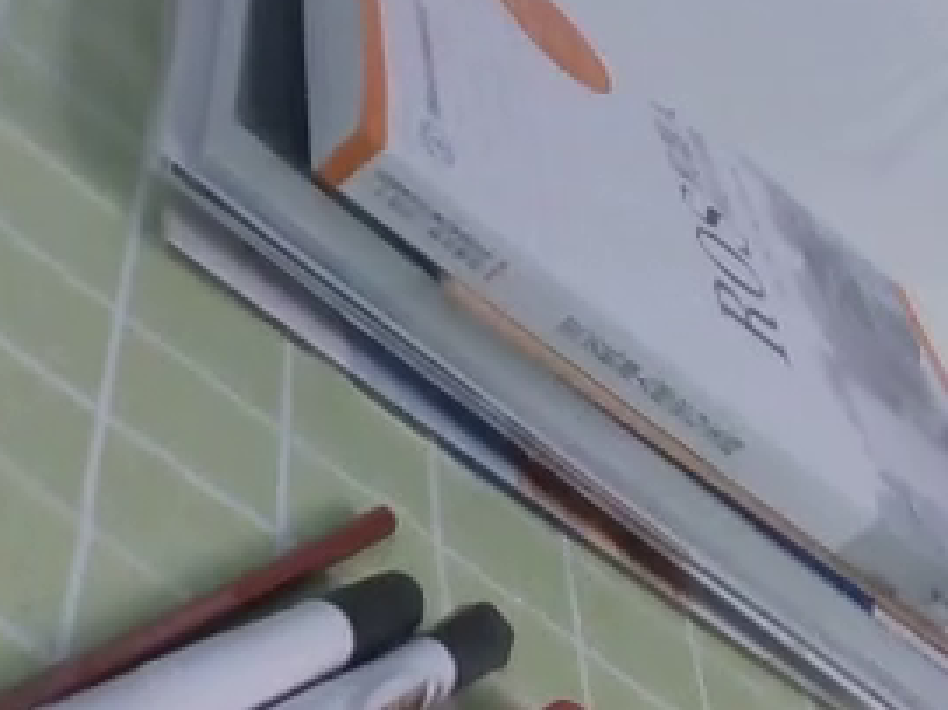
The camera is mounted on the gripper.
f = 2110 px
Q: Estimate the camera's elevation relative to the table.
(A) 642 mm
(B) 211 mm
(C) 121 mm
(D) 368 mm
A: B
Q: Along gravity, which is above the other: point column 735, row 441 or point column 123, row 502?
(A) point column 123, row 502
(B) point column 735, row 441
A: B
